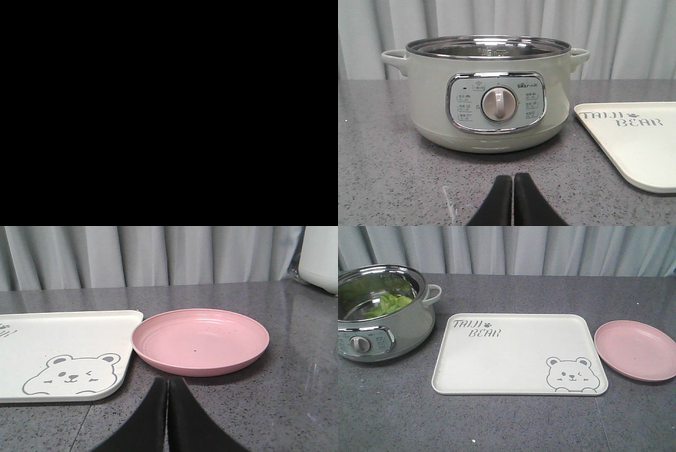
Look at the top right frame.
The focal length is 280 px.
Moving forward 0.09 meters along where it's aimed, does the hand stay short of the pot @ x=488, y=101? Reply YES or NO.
YES

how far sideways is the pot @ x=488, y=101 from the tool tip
0.021 meters left

